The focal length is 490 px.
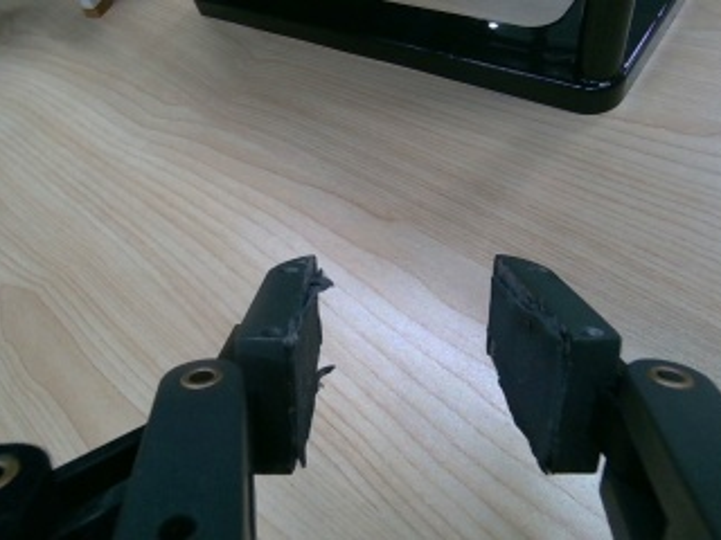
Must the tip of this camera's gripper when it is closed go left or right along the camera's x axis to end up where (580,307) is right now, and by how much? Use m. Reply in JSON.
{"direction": "right", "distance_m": 0.026}

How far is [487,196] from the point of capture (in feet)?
0.619

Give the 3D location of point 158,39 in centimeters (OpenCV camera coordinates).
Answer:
(-13.0, -14.9, 31.6)

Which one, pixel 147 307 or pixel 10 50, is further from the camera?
pixel 10 50

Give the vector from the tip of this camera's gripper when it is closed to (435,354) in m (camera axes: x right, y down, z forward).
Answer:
(0.015, 0.020, 0.051)

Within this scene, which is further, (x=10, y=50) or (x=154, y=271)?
(x=10, y=50)

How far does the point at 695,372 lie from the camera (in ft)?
0.227

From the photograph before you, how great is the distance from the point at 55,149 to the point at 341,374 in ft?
0.762

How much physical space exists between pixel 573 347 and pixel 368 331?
10.7 cm

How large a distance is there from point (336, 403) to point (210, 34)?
249mm

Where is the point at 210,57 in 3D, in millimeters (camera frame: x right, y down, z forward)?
(-88, -126, 289)

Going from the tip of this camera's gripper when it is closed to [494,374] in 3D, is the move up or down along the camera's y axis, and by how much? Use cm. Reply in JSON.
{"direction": "down", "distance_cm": 2.5}

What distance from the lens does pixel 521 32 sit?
0.697 feet

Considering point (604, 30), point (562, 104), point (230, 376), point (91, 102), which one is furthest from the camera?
point (91, 102)

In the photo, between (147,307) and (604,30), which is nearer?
(604,30)

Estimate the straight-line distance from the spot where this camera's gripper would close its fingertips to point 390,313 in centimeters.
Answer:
6.3

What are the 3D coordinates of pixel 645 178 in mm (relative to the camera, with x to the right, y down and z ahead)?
(103, -33, 175)

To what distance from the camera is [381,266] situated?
0.186 metres

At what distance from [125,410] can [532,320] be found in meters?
0.163

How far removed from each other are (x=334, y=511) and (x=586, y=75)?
0.595 feet

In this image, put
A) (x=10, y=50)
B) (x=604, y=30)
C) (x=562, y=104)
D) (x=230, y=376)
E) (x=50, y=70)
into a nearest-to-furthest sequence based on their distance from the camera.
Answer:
(x=230, y=376) → (x=604, y=30) → (x=562, y=104) → (x=50, y=70) → (x=10, y=50)

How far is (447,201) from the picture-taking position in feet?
0.632

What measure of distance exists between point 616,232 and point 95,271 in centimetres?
21.9

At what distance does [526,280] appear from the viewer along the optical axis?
0.090m

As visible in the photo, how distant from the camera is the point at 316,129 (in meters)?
0.233

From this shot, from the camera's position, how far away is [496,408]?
0.150 meters

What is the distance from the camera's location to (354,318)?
0.178m
